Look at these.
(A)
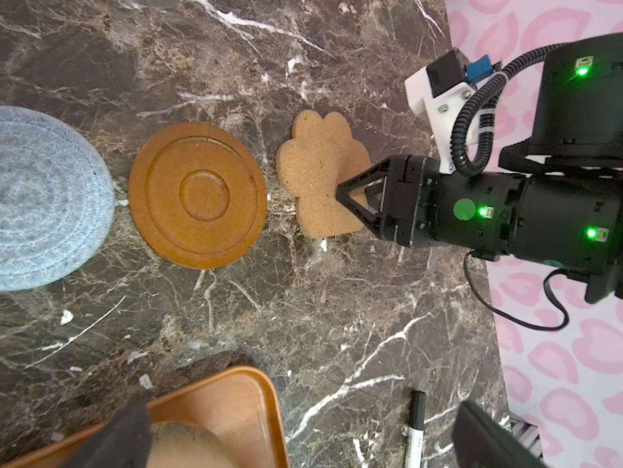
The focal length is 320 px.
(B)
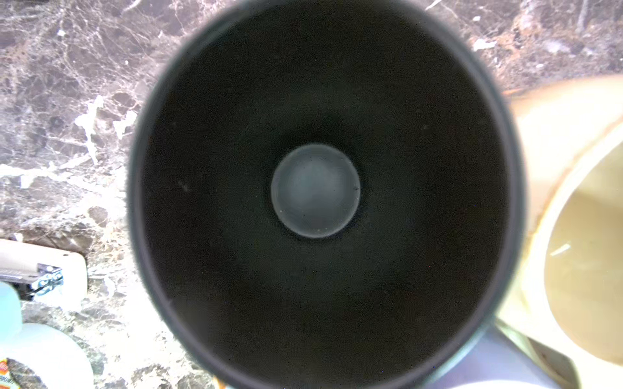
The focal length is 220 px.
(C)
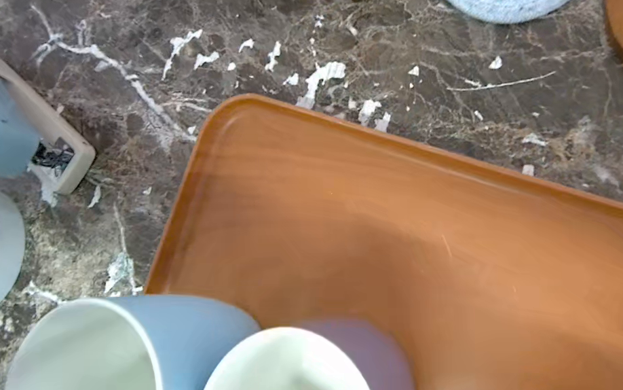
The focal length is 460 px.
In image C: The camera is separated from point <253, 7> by 0.349 metres.
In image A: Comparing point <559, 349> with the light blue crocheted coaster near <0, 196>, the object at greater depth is point <559, 349>.
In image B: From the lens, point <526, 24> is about 0.131 metres away.
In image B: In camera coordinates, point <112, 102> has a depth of 0.154 metres.
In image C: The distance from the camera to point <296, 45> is 0.329 metres.
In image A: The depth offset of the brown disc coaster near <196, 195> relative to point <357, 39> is -0.122 metres.
